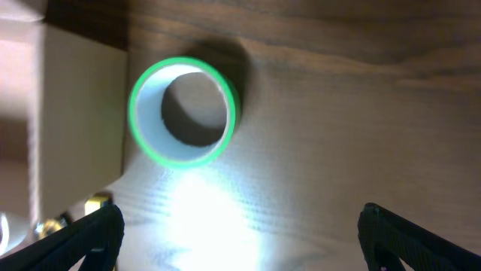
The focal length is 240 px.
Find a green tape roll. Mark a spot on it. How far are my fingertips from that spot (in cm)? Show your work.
Where the fingertips would meet: at (237, 224), depth ≈ 9.5 cm
Green tape roll: at (176, 154), depth ≈ 21.6 cm
Forward = object depth - fingertip depth = 21.6 - 9.5 = 12.1 cm
Right of the fingertips ≈ -5.5 cm
Down from the fingertips ≈ -1.7 cm
Distance = √(forward² + right² + down²) = √(12.1² + (-5.5)² + (-1.7)²) = 13.4 cm
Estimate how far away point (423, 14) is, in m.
0.207
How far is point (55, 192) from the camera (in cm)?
17.1
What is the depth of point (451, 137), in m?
0.221
